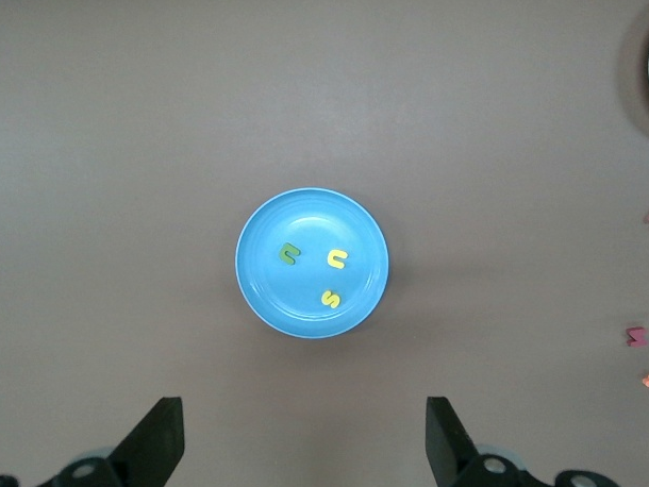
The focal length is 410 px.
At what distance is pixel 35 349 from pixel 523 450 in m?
0.719

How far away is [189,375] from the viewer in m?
0.589

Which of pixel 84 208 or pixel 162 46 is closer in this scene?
pixel 162 46

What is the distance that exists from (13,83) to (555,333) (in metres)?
0.795

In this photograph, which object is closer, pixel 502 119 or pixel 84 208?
pixel 502 119

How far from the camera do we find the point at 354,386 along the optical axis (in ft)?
1.890

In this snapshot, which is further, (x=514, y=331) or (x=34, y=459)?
(x=34, y=459)

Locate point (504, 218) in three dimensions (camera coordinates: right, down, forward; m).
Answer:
(0.235, -0.032, 0.532)

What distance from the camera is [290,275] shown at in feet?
1.814

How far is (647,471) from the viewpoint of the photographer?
566 mm

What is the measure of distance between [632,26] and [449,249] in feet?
1.128

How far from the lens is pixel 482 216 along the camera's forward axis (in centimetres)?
53.3

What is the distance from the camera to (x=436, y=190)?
53.3 centimetres

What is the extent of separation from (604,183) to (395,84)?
29.7cm

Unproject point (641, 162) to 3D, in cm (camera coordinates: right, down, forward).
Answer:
(40.1, -10.3, 51.2)

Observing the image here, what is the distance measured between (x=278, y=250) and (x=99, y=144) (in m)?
0.277

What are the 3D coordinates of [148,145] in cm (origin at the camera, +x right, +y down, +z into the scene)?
(-23.2, -13.0, 54.8)

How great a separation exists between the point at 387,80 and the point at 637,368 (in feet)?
1.685

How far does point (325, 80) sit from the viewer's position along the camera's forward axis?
1.715 ft

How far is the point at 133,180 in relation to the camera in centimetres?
55.6

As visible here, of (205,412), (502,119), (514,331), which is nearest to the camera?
(502,119)

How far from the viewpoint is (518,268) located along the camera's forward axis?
539mm

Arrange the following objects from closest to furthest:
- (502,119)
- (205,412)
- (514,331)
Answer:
(502,119)
(514,331)
(205,412)
